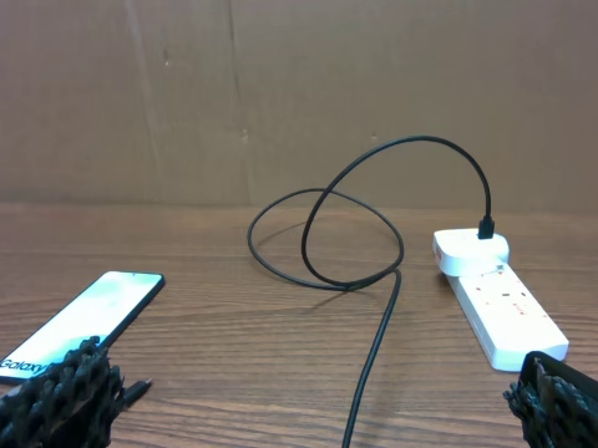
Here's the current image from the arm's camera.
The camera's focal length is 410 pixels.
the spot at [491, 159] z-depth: 56.2 cm
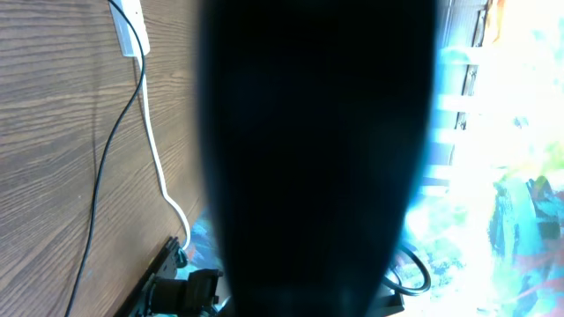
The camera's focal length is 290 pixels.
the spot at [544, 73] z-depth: 88.0 cm
